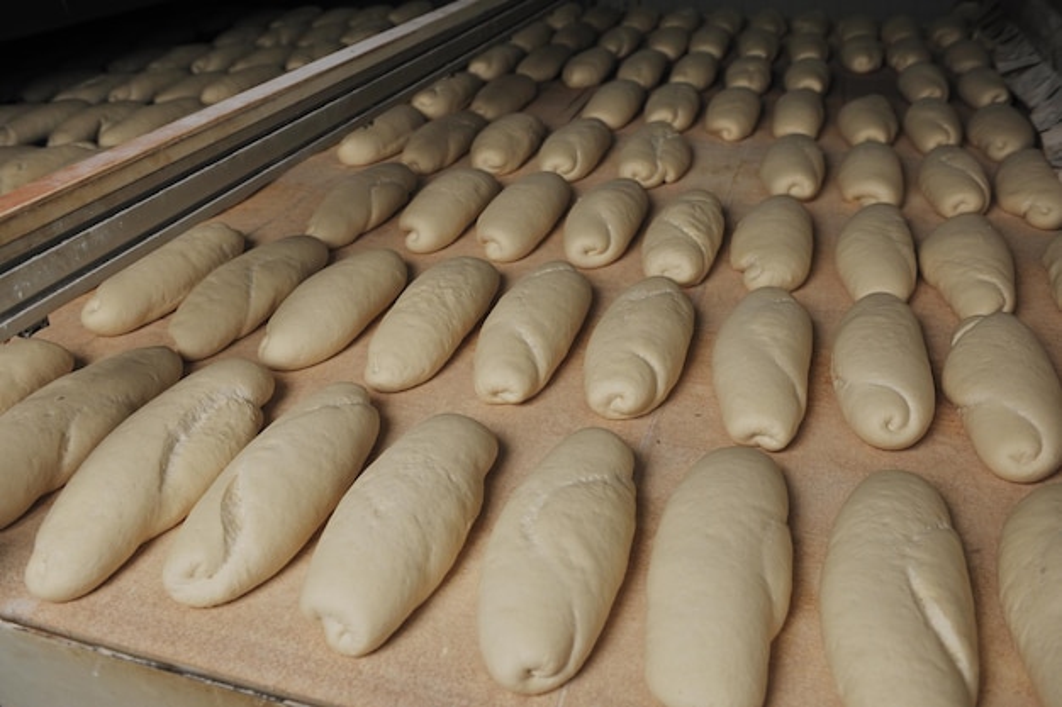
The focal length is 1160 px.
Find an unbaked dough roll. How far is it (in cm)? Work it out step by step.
Pixel: (555, 563)
Edge pixels: (511, 689), (603, 431)
Size in the image = √((603 − 511)² + (689 − 431)²) = 274 px
Physical size ≈ 16.0 cm
Distance from the camera = focal length × physical size / size in the image = 1160 × 16.0 / 274 = 67.7 cm
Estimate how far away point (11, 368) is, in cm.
85.4
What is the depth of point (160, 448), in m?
0.757
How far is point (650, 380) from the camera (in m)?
0.819
